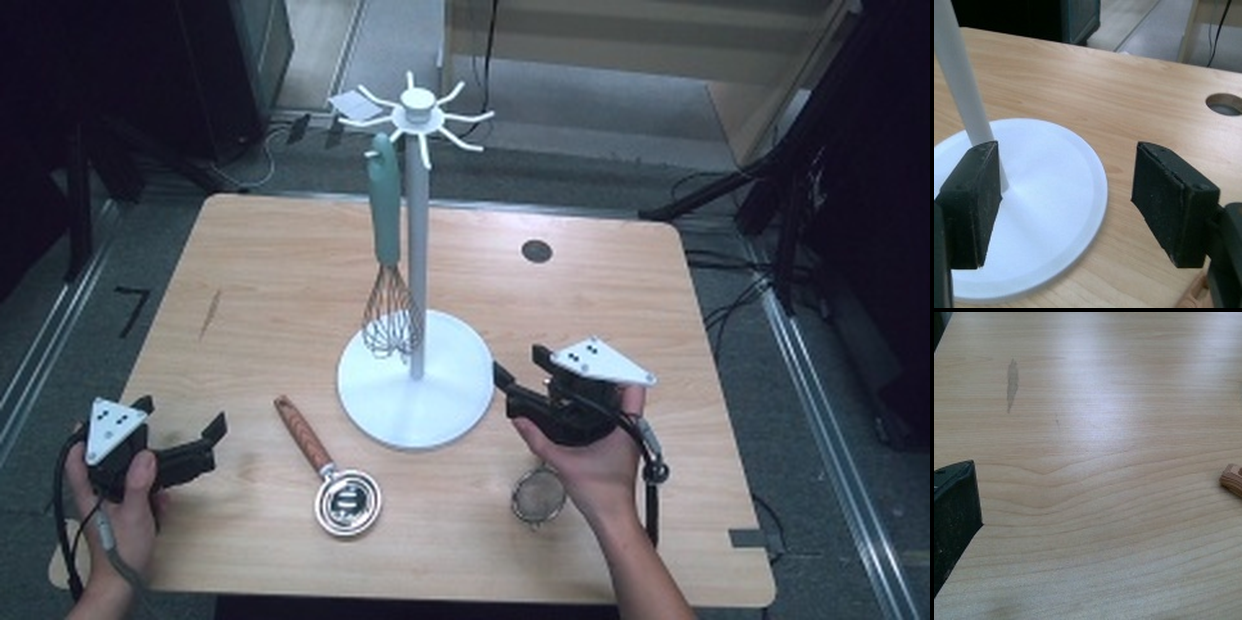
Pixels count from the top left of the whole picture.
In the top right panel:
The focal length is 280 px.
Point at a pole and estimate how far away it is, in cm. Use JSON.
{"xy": [953, 63], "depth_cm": 17.5}
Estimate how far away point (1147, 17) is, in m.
2.247
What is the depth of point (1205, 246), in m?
0.074
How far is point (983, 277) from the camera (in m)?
0.214
